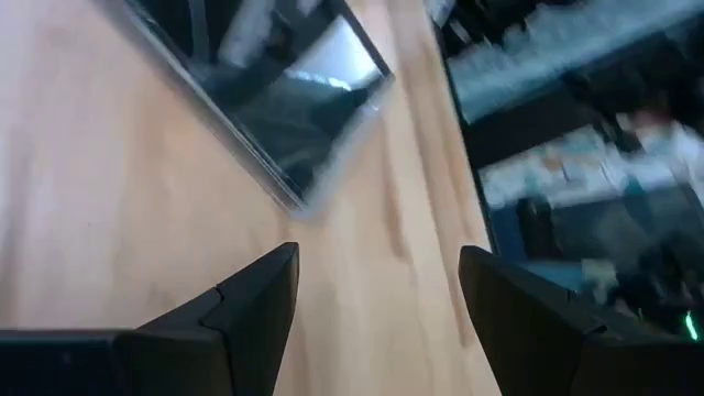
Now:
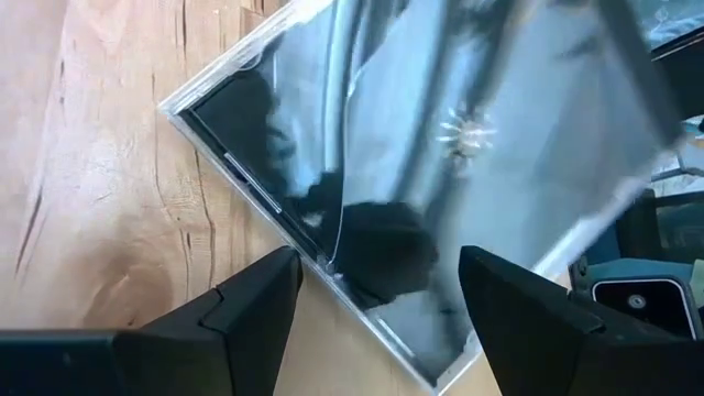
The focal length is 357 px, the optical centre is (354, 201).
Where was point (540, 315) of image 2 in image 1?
on the gripper
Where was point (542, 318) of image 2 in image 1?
on the gripper
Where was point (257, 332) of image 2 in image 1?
on the gripper
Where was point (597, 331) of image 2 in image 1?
on the gripper
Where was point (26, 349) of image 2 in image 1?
on the gripper
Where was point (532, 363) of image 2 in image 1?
on the gripper
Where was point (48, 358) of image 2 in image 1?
on the gripper
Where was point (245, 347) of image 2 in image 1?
on the gripper
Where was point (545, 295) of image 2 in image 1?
on the gripper
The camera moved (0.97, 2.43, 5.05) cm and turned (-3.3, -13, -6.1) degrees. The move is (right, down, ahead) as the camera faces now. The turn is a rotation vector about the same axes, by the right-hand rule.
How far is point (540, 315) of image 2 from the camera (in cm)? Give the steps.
Same point in image 1: it moves with the camera, so can't triangulate
Depth ≈ 6.9 cm
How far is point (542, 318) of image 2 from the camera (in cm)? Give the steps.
Same point in image 1: it moves with the camera, so can't triangulate
Depth ≈ 6.8 cm
